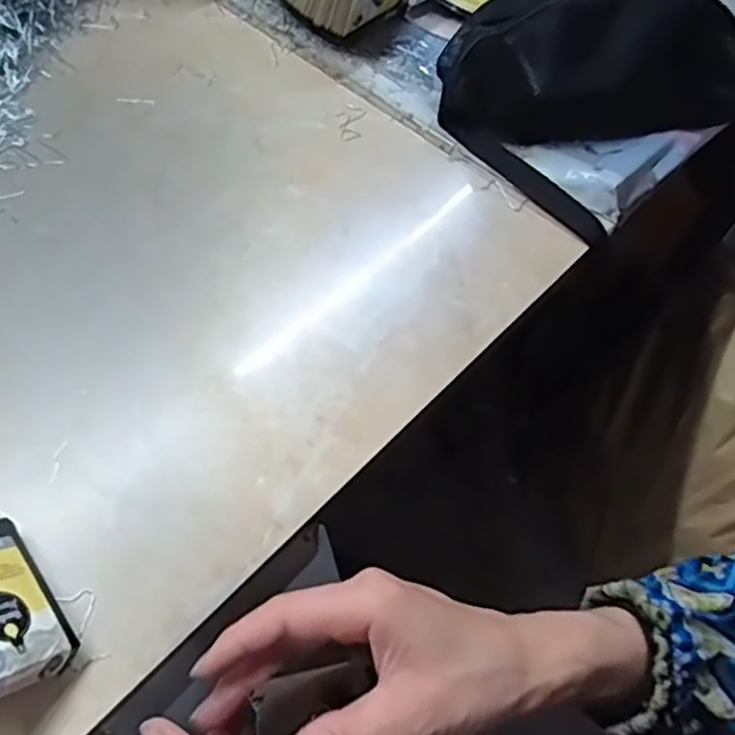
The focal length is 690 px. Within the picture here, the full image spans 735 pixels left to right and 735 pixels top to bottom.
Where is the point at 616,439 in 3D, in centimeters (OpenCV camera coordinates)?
(32.9, 9.1, 97.5)

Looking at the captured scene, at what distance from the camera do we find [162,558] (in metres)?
0.35

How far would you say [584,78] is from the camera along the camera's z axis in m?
0.56

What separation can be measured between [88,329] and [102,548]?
0.14m

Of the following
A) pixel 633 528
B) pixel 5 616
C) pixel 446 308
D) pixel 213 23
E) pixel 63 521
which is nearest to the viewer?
pixel 5 616

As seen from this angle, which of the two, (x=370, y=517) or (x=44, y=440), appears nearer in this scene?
(x=44, y=440)

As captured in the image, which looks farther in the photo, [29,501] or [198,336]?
[198,336]

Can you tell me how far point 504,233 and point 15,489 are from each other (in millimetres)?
365

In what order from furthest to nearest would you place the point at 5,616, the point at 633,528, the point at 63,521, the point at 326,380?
the point at 633,528, the point at 326,380, the point at 63,521, the point at 5,616

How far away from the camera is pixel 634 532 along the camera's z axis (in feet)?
3.19

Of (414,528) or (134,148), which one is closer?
(134,148)

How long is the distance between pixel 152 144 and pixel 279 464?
0.914ft

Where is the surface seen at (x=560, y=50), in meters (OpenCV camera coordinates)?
(0.152, -0.255, 0.544)

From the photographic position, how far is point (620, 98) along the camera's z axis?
578mm

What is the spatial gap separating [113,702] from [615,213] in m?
0.46

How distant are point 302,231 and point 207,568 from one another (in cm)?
24.4

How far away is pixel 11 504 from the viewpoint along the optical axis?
0.35 meters

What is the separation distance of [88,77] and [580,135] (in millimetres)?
412

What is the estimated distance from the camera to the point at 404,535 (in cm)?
105.6

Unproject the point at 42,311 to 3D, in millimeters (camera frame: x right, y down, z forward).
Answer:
(-203, -36, 415)

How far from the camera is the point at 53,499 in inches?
14.16

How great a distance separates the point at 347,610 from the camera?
0.30m

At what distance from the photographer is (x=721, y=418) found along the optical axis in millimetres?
833
